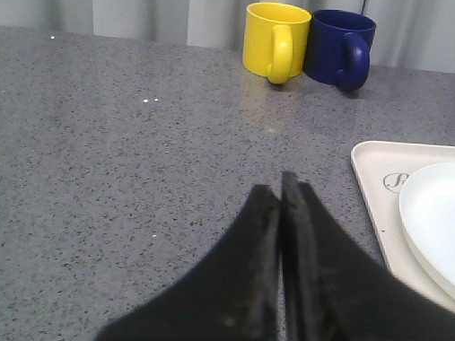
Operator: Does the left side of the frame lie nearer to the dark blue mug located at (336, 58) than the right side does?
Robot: no
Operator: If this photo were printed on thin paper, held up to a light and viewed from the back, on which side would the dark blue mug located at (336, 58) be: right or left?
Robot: left
